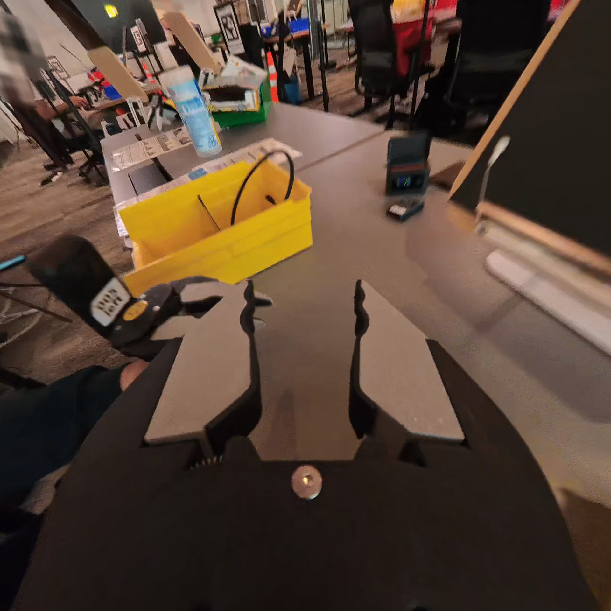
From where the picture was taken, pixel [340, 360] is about 30.9 centimeters away.
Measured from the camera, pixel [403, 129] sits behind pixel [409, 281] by 220.8 centimeters.
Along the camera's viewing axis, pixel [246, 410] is 7.0 centimeters out.
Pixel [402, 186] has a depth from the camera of 49.8 centimeters.
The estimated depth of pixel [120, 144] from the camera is 116.0 centimeters.
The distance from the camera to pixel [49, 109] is 272.7 centimeters.
